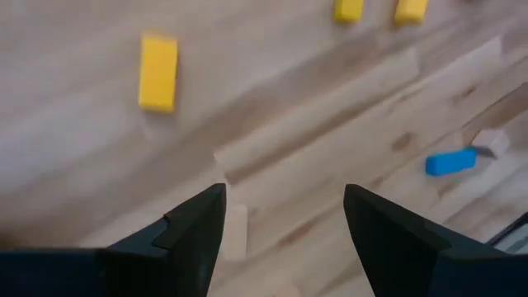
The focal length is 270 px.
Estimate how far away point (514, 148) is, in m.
0.425
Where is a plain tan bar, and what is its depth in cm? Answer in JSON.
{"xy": [238, 233], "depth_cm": 30.4}
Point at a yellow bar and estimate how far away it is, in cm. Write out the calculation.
Location: (158, 72)
Endpoints: (138, 72), (176, 74)
Size in pixels = sqrt((176 - 138)**2 + (74 - 72)**2) = 38 px
True size ~ 3.2 cm
Distance = focal length * true size / size in pixels = 270 * 3.2 / 38 = 22.7 cm
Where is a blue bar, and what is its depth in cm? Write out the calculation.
Location: (451, 162)
Endpoints: (449, 152), (452, 173)
Size in pixels = sqrt((452 - 449)**2 + (173 - 152)**2) = 21 px
True size ~ 3.1 cm
Distance = focal length * true size / size in pixels = 270 * 3.1 / 21 = 39.9 cm
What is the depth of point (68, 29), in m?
0.220
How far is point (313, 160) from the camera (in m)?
0.316
